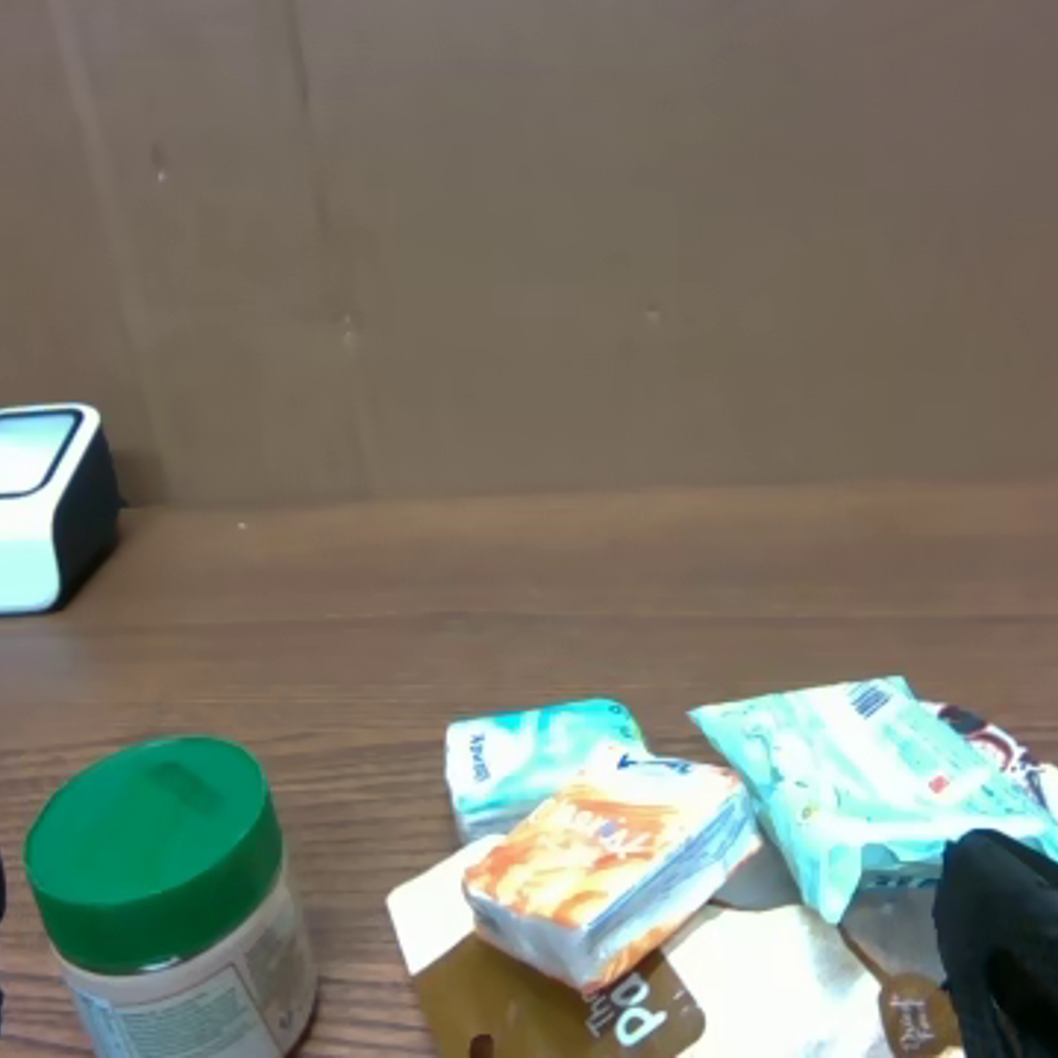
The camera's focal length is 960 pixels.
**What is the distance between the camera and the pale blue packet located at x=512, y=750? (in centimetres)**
Roughly 35.5 cm

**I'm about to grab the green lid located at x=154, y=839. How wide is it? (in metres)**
Roughly 0.062 m

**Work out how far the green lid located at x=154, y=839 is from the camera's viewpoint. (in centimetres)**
Roughly 25.0 cm

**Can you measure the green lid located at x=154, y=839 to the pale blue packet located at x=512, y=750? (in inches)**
Roughly 5.6 in

